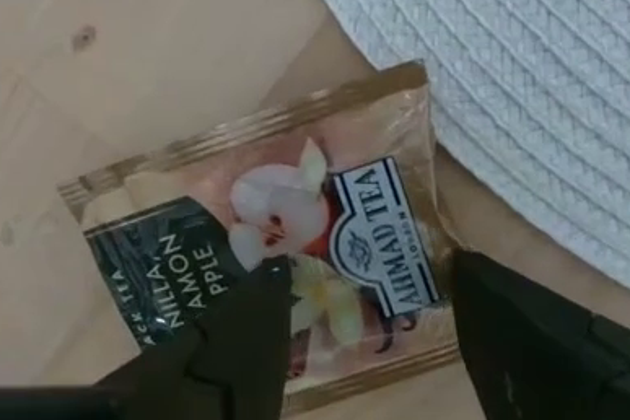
I want to touch the tea sachet at (280, 251). How should I move, in my own frame?
Left: 1.8 centimeters, up: 0.5 centimeters, back: 0.4 centimeters.
Which way should you move, and how far in each direction, so you point directly at the round plate at (608, 70)?
A) right: 4.8 centimeters, up: 3.9 centimeters
B) left: 4.8 centimeters, up: 3.9 centimeters
C) left: 4.8 centimeters, down: 3.9 centimeters
D) right: 4.8 centimeters, down: 3.9 centimeters
A
How much more forward travel do the fingers need to be level with the round plate at (608, 70)?
1.0 centimeters.
